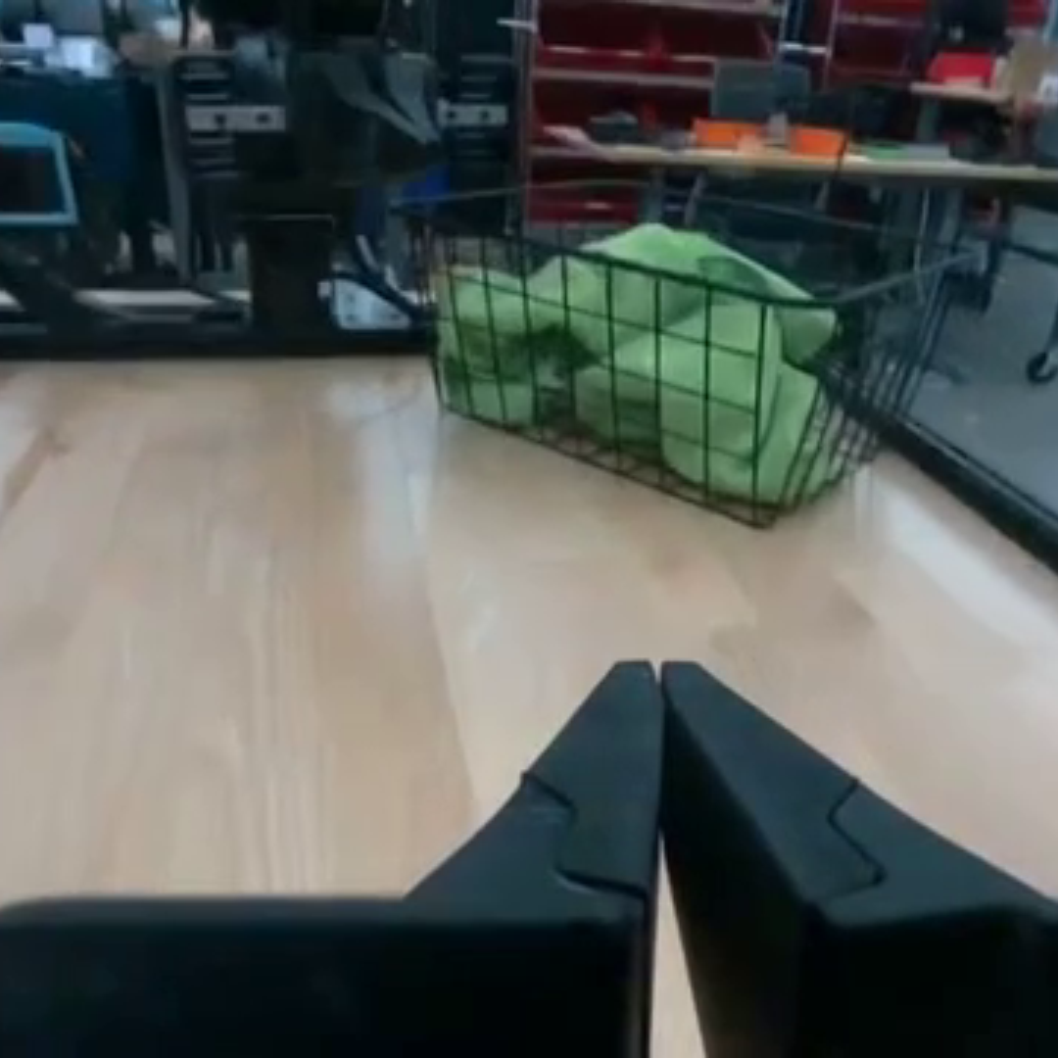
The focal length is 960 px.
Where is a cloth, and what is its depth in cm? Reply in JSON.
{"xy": [656, 339], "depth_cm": 47.1}
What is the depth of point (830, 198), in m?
3.590
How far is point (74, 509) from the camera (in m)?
0.448
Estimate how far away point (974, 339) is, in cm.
372.7
